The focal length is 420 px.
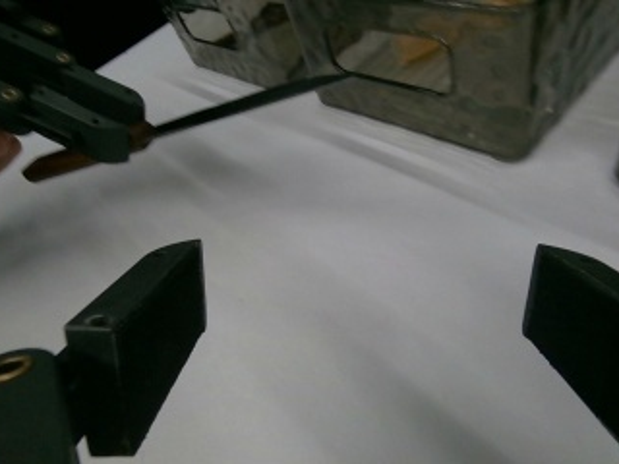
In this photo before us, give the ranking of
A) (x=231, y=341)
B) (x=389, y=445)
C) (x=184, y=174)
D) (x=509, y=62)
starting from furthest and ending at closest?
(x=184, y=174) > (x=231, y=341) > (x=509, y=62) > (x=389, y=445)

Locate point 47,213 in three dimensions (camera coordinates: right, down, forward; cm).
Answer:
(-19.9, -1.4, 32.4)

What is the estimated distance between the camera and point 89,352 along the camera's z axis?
0.208 feet

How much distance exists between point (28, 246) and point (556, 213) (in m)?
0.333

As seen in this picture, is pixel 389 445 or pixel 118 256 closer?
pixel 389 445

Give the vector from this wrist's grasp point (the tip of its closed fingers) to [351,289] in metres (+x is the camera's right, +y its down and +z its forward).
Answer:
(0.006, 0.019, 0.077)

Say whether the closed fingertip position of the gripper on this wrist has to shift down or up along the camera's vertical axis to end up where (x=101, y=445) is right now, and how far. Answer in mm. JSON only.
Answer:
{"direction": "down", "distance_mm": 27}

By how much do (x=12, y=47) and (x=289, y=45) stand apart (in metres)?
0.165

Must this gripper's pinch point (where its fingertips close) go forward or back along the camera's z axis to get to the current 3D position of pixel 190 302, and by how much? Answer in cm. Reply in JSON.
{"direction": "back", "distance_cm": 2.4}

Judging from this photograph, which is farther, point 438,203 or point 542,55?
point 438,203

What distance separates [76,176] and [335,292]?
265 millimetres

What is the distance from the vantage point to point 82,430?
67 millimetres

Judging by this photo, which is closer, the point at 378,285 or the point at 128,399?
the point at 128,399

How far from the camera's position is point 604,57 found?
0.213 m

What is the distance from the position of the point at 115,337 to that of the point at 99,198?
28.4 centimetres

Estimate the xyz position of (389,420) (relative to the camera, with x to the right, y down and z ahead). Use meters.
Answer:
(0.029, 0.067, 0.149)

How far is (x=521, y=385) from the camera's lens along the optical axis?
0.141 m

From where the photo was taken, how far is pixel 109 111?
0.201m

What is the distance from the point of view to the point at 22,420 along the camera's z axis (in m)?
0.050

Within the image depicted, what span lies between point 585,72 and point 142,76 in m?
0.398

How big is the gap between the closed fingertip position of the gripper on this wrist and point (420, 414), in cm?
7.2

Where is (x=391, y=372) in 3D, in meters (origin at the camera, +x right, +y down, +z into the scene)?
(0.031, 0.053, 0.159)

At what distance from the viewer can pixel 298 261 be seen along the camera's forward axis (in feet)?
0.688

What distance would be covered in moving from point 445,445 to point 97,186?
0.299 meters

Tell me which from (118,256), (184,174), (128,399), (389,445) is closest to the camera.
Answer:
(128,399)

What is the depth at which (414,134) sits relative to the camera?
24.0 cm

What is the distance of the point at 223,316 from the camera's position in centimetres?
20.4
